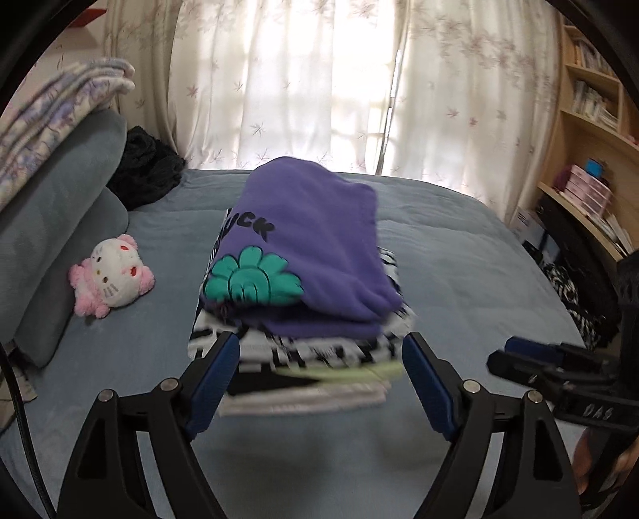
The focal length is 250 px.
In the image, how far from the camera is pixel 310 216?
363 mm

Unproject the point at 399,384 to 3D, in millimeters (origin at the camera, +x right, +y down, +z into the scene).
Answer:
(160, 222, 429)

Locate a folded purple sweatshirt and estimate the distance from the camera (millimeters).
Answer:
(315, 244), 334 millimeters

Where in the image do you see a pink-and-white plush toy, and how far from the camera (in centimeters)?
(110, 275), 43.5 centimeters

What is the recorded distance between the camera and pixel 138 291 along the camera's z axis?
1.595 ft

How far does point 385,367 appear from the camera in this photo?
34.6cm

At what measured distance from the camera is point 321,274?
30.8 centimetres

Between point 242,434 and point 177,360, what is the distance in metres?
0.205

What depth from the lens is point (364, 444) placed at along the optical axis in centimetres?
33.8

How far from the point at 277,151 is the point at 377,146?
18.34 inches

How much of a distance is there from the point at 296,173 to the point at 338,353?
0.332m

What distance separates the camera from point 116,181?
667mm

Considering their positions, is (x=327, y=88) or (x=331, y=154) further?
(x=331, y=154)

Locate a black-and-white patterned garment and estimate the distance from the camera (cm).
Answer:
(303,347), 32.0 cm

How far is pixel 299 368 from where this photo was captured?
1.029ft

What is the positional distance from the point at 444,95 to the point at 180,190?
4.148 ft

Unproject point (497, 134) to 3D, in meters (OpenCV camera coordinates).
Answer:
(0.868, -0.663, 0.817)

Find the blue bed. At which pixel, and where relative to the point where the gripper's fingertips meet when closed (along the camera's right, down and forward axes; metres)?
(459, 259), offset (0.466, -0.073, 0.585)

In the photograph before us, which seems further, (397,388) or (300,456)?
(397,388)

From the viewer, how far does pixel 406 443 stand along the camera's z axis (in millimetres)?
336

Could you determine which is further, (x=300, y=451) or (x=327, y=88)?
(x=327, y=88)

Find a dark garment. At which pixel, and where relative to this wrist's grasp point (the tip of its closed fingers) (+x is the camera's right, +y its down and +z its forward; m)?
(147, 167), offset (-0.717, -0.470, 0.658)
